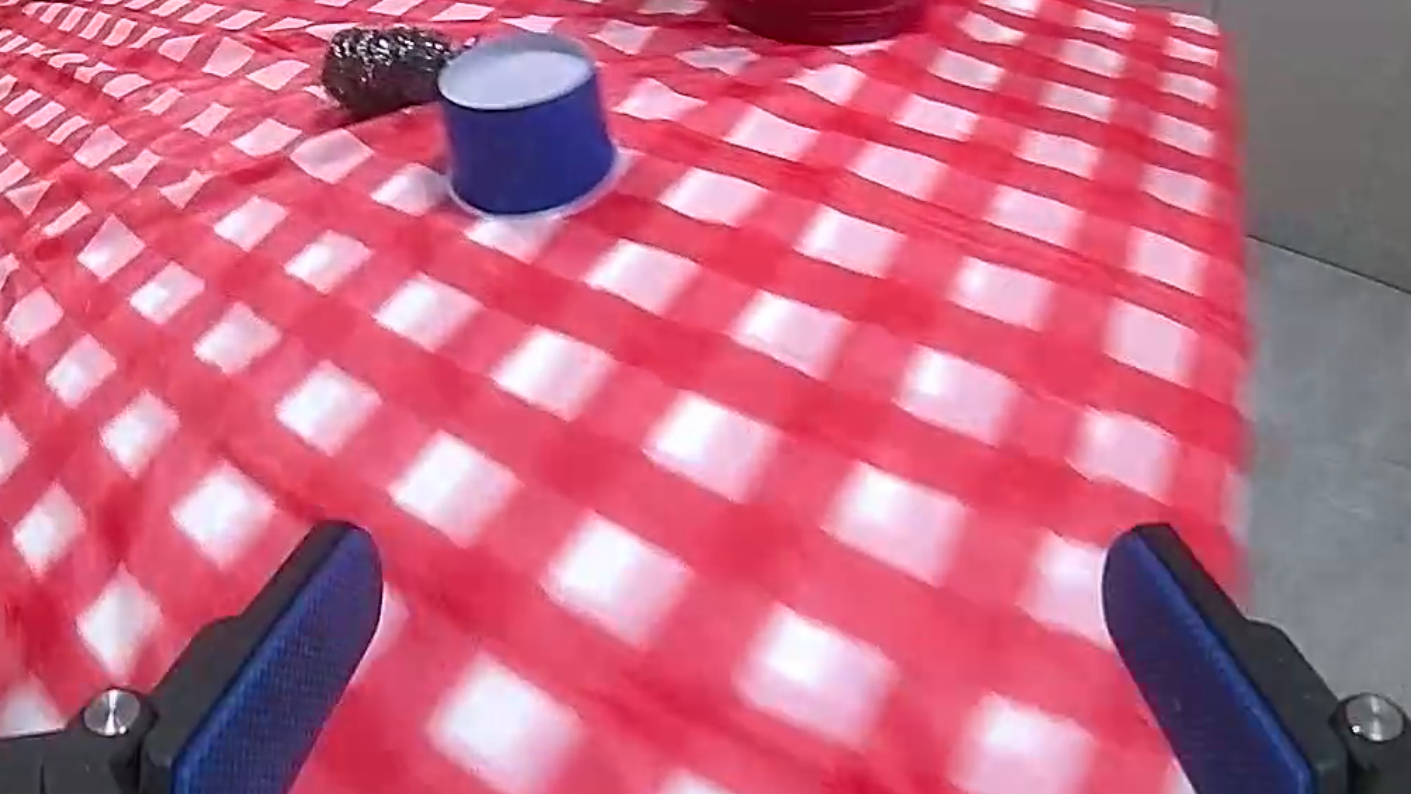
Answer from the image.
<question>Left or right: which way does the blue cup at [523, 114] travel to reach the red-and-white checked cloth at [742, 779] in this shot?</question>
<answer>right</answer>
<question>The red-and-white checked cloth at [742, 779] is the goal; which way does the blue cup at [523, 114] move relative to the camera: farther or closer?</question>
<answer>closer</answer>
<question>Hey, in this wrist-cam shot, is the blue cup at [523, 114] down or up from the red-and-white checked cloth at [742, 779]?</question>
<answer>up</answer>
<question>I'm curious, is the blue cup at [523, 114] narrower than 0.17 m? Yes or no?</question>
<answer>Yes</answer>
